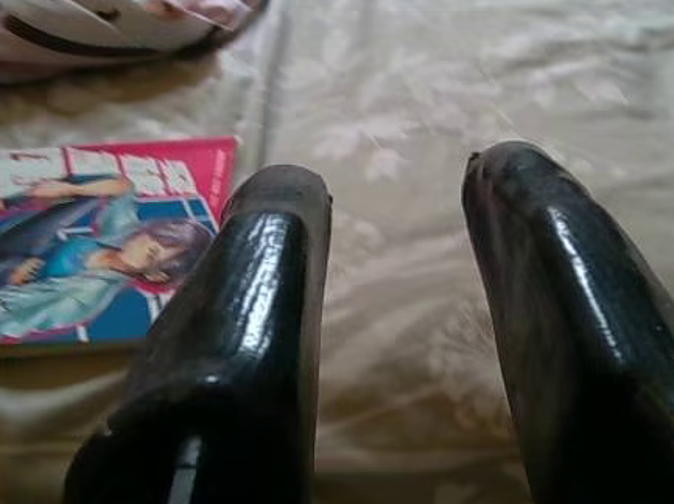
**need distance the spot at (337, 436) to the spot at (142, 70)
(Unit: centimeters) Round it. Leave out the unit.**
31

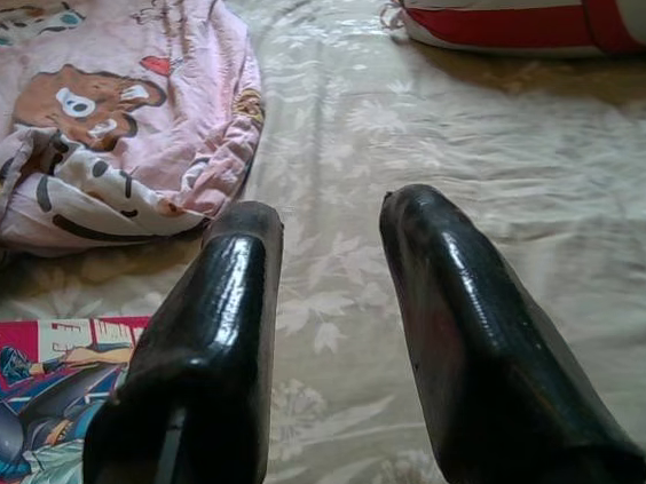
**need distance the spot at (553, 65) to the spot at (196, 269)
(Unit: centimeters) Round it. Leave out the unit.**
88

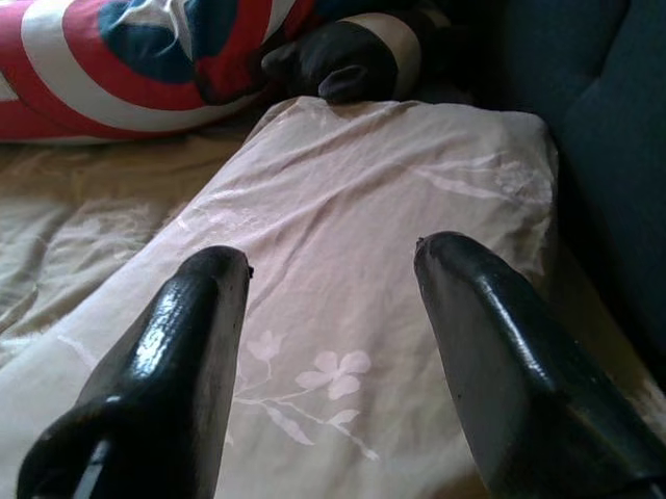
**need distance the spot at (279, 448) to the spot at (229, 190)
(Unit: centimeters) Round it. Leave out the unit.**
27

